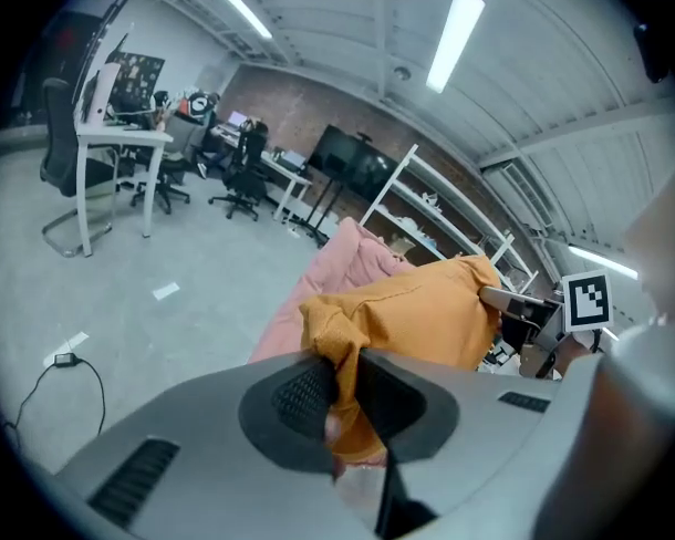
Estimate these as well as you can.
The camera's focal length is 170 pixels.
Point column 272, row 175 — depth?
Roughly 284 centimeters
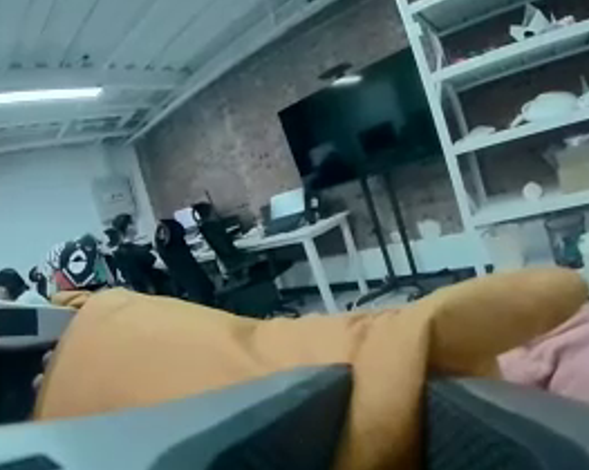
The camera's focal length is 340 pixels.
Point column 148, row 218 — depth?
Roughly 532 centimeters
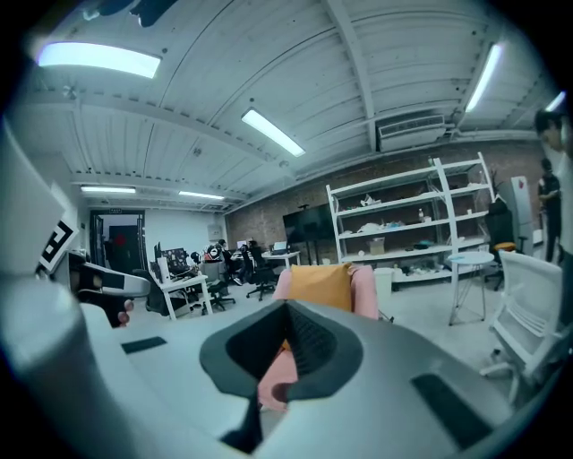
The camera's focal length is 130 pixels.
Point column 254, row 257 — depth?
Roughly 324 centimeters
